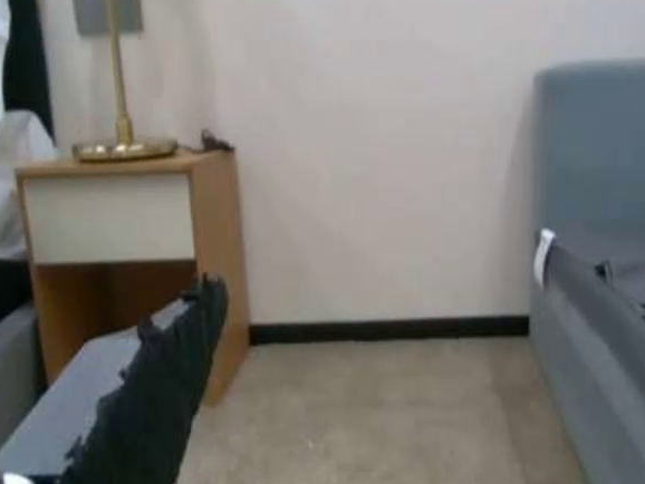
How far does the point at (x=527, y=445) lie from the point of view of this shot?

Roughly 1.05 m.

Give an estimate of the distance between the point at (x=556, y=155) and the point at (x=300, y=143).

Roughly 0.69 m.

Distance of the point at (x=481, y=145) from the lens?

Roughly 1.47 m.

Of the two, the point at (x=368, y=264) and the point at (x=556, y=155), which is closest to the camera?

The point at (x=556, y=155).

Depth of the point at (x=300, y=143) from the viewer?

Roughly 1.55 m.

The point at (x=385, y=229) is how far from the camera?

Roughly 1.54 m.

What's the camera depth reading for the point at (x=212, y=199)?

Roughly 1.38 m.

